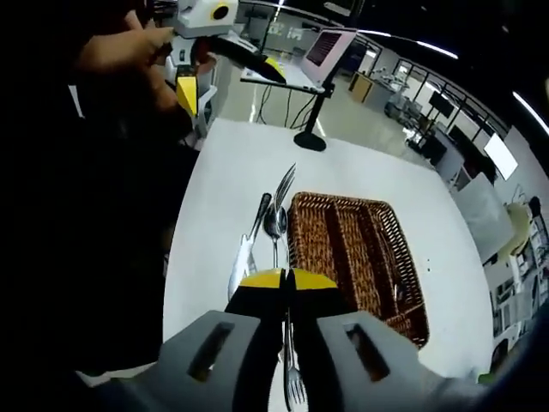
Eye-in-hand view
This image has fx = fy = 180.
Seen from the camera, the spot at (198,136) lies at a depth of 32.4 inches.
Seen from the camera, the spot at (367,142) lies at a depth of 108.7 inches.
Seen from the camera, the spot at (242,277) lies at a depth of 10.1 inches.
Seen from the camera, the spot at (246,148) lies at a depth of 18.1 inches.
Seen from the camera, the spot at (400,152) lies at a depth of 118.1 inches.
